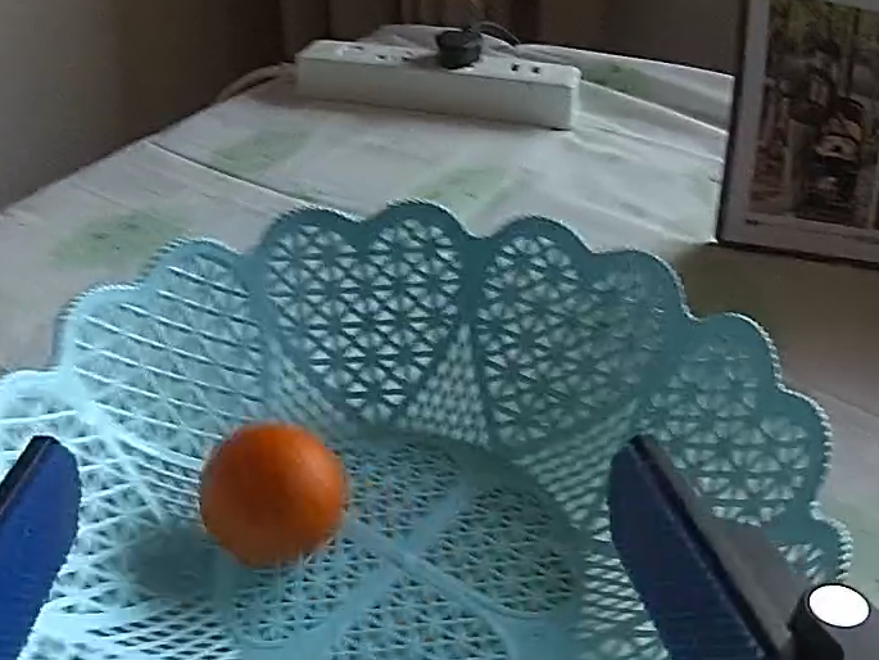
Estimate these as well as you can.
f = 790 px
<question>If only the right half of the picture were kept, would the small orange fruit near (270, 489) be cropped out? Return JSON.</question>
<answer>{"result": "yes"}</answer>
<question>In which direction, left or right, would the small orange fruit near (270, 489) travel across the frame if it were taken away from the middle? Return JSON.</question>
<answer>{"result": "left"}</answer>
